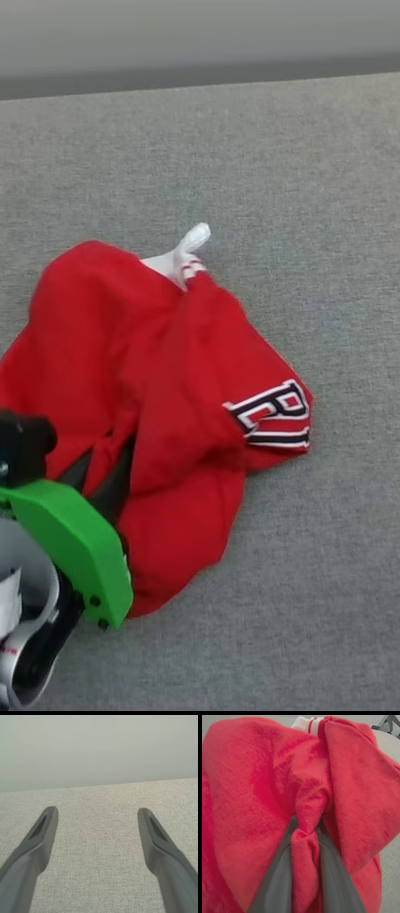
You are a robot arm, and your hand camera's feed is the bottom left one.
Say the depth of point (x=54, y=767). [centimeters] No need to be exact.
64 cm
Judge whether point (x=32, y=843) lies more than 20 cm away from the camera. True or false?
false
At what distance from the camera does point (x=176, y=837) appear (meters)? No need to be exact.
0.29 m
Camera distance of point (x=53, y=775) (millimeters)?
655 mm
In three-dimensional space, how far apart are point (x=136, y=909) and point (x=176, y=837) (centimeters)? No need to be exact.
12 cm
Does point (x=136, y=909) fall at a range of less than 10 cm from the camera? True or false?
false
